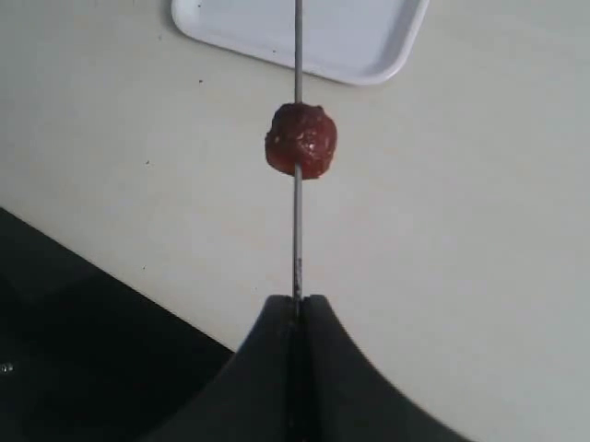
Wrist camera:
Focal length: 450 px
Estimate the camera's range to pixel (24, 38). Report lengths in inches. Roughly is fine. 16 in.
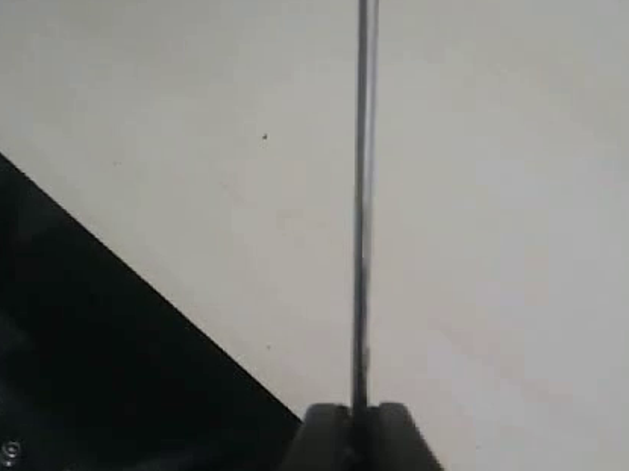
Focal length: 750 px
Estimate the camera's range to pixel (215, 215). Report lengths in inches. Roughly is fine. 11 in.
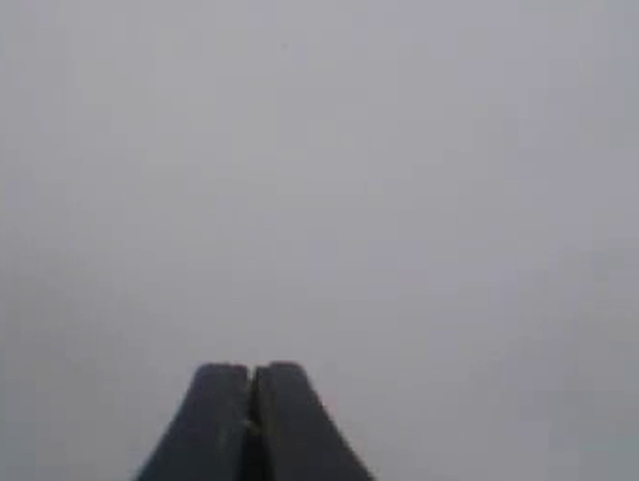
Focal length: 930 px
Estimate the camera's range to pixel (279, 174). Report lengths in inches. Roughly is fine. 25 in.
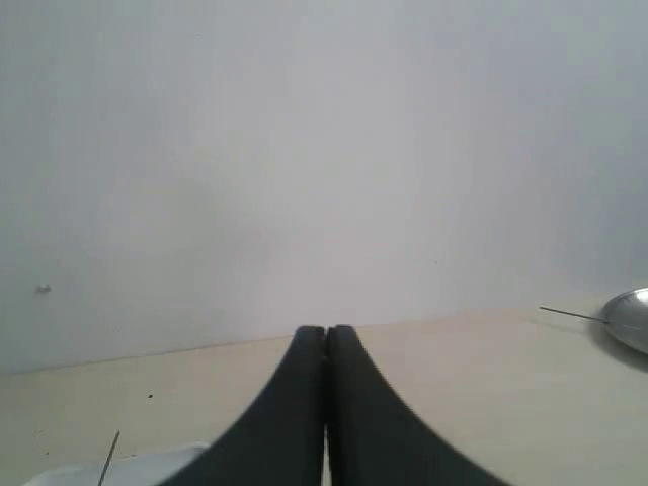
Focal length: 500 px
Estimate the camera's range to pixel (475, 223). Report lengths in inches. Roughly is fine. 27 in.
